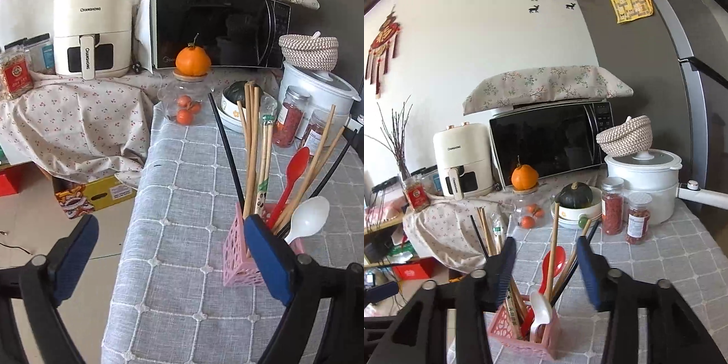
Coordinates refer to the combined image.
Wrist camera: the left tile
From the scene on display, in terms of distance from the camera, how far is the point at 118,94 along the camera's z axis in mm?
497

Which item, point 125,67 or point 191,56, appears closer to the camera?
point 191,56

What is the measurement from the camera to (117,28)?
1.384ft

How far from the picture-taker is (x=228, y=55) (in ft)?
1.70

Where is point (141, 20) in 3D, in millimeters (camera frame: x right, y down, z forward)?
(-106, -435, 430)

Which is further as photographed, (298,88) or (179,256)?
(298,88)

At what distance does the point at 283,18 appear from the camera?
1.465ft

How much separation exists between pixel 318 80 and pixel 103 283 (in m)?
0.80

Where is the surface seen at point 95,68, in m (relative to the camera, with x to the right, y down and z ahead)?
(-0.212, -0.278, 0.426)

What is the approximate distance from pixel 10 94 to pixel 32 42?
18.2 cm

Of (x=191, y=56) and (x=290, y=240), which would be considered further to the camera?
(x=191, y=56)

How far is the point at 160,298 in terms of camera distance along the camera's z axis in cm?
23.9

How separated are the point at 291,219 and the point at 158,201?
0.21 meters

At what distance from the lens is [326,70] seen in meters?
0.38

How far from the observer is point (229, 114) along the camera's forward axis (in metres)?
0.48

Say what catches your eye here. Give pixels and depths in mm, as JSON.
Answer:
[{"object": "pink lattice utensil holder", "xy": [239, 259], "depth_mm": 202}, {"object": "grey checked tablecloth", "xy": [179, 288], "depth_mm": 252}, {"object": "red spoon", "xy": [293, 173], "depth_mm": 221}, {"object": "orange", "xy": [193, 61], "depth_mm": 397}, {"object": "white spoon", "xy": [310, 218], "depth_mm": 189}]

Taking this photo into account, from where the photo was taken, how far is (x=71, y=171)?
561 millimetres

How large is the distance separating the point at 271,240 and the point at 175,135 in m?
0.42
